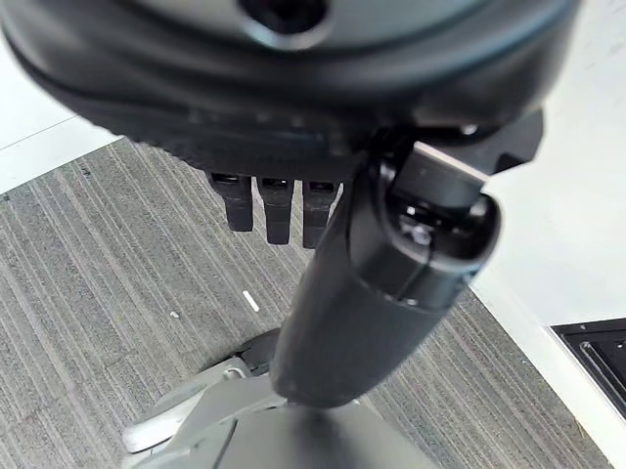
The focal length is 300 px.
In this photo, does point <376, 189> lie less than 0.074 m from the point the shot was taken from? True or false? true
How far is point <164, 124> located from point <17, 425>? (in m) 0.717
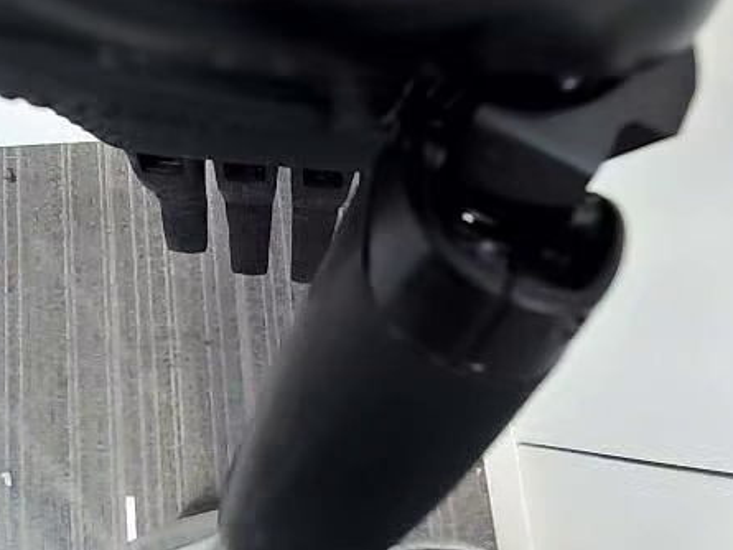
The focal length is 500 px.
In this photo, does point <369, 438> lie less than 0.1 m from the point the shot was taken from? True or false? true
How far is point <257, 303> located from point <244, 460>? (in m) 0.536
